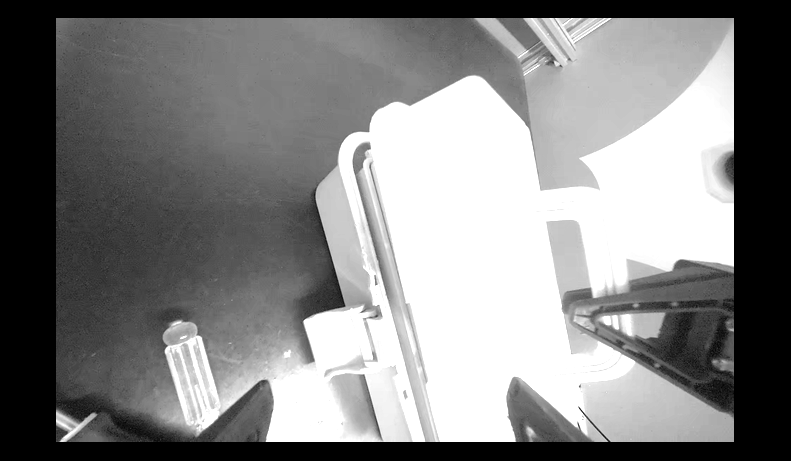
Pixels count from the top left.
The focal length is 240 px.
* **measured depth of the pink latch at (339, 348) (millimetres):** 175
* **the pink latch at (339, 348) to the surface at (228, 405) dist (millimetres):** 78
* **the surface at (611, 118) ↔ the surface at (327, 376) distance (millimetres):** 692
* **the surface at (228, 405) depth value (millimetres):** 159
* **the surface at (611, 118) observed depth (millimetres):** 496
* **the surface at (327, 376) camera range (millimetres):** 173
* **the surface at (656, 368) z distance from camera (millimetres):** 147
